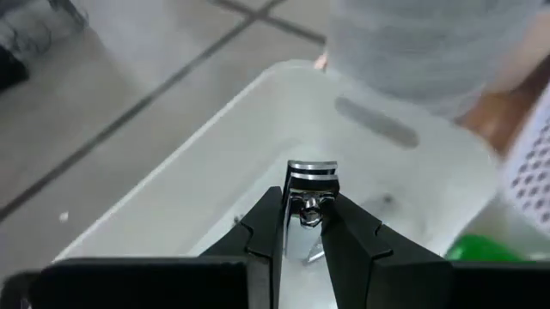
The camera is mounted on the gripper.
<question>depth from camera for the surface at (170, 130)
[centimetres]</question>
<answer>About 113.8 centimetres</answer>
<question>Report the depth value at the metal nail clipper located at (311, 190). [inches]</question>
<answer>About 3.4 inches</answer>
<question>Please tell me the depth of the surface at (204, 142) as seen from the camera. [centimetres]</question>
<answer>About 16.5 centimetres</answer>
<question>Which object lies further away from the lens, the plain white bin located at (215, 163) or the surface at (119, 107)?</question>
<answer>The surface at (119, 107)</answer>
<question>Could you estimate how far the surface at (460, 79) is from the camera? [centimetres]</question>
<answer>About 14.6 centimetres</answer>
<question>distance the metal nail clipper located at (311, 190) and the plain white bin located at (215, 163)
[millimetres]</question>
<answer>About 109 millimetres</answer>
